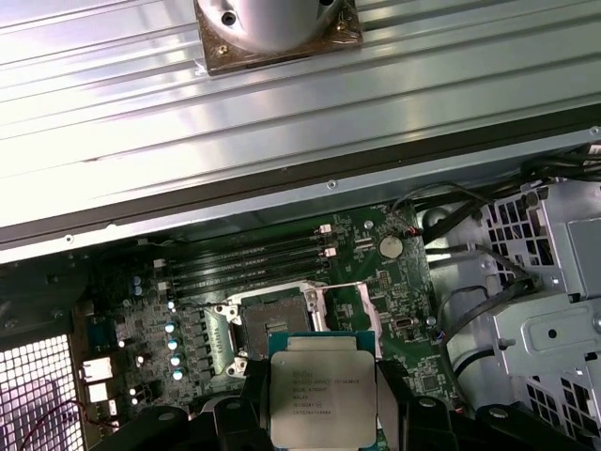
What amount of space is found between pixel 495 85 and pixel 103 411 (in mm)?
463

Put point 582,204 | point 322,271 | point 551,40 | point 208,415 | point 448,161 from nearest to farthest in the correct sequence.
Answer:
point 208,415
point 448,161
point 582,204
point 322,271
point 551,40

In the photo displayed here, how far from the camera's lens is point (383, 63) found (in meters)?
0.369

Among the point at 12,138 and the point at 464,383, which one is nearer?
the point at 464,383

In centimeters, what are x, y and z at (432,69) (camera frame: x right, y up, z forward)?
(13.1, 15.9, 36.5)

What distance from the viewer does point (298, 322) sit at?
326 millimetres

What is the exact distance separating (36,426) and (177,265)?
14.9 cm

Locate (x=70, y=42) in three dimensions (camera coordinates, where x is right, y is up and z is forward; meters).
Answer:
(-0.236, 0.192, 0.377)

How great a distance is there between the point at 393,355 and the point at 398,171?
0.647 ft

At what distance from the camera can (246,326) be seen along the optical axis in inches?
12.89

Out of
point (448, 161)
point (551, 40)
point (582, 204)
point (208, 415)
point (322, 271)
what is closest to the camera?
point (208, 415)

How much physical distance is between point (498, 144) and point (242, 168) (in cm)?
23.5

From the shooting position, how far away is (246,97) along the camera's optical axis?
37.1cm

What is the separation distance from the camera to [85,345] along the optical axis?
12.27 inches

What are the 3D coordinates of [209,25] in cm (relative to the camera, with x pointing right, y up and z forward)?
(-9.0, 20.3, 36.7)

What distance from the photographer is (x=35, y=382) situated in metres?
0.256

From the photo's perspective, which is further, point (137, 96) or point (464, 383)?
point (137, 96)

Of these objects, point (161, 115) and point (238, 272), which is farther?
point (161, 115)

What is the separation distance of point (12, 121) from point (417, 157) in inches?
15.76

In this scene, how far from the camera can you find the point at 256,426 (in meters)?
0.093

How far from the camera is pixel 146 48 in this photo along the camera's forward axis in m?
0.377

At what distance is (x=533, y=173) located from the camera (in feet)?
0.912

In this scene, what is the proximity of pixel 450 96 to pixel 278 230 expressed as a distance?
21.4 cm
